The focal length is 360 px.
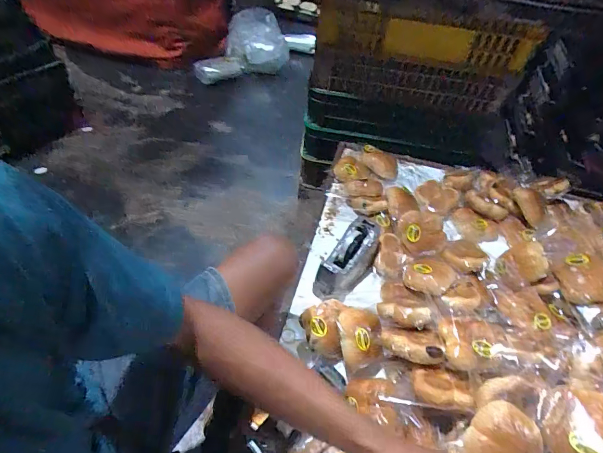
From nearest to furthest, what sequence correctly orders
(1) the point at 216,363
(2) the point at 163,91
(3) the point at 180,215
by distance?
1. (1) the point at 216,363
2. (3) the point at 180,215
3. (2) the point at 163,91

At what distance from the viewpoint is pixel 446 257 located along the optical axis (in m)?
0.874

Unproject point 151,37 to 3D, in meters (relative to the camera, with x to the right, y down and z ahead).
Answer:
(-0.758, -0.951, 1.842)

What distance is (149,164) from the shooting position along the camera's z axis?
1438mm

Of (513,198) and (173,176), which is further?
(173,176)

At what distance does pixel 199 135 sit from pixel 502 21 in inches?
46.98

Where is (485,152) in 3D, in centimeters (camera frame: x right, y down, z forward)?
(80.3, -32.4, 159.1)

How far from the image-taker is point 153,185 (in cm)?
133.6

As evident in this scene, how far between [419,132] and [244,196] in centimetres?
65.8

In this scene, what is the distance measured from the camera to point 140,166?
1407mm

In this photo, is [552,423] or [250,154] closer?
[552,423]

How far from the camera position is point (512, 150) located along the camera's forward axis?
153.9cm

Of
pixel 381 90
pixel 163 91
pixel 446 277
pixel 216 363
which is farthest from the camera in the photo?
pixel 163 91

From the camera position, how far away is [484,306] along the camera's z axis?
0.768 meters

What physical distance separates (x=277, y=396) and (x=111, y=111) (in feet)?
5.499

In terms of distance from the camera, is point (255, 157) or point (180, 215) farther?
point (255, 157)

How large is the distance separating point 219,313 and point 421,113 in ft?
3.230

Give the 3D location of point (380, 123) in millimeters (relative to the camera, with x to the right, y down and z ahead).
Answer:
(257, -334, 1188)

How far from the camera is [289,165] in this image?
1.436 metres

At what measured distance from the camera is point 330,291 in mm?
823

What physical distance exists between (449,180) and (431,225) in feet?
0.786

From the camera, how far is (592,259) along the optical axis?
0.776m

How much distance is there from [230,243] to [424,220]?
0.658 meters
